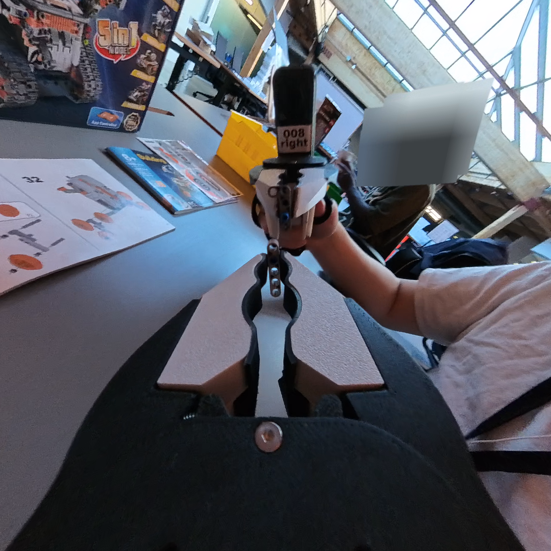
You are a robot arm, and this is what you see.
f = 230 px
the spot at pixel <25, 32> z-depth = 8in.
proximity winner the toy box at <74, 59> vs the grey table at <89, 328> = The grey table.
depth of the open instruction booklet at <74, 214> = 8in.
the spot at pixel <542, 474> vs the spot at pixel <70, 365> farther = The spot at pixel <542, 474>.
the spot at pixel <59, 309> z distance from camera = 6in.
Euclidean the open instruction booklet at <74, 214>–the spot at pixel <47, 442> = 7in.
distance from camera to the spot at pixel <47, 442> = 5in.
dist the toy box at <74, 59> to the grey table at <89, 328> = 11in.
